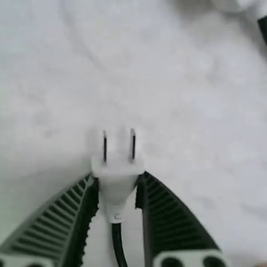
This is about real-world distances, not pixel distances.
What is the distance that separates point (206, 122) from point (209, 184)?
3.8 centimetres

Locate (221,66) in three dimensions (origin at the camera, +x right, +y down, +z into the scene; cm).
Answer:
(3.8, -2.9, 11.2)

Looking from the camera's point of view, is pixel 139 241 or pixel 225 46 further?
pixel 139 241

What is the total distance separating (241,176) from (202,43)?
0.07m

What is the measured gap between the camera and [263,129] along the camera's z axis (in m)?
0.13

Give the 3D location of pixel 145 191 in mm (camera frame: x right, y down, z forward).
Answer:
(5, 25, 111)

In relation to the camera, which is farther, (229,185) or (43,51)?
(229,185)

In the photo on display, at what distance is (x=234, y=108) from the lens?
4.79 inches

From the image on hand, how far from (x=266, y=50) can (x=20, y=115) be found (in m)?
0.11

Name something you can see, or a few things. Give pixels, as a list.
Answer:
- white two-prong plug [118, 165]

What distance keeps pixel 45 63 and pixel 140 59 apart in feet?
0.13

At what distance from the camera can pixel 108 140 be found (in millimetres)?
122

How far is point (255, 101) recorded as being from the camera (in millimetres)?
121

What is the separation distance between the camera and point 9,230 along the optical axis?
0.14 metres

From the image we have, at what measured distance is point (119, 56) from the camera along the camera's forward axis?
0.10m

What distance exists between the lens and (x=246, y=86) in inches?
4.62

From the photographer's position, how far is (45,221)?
0.09 meters
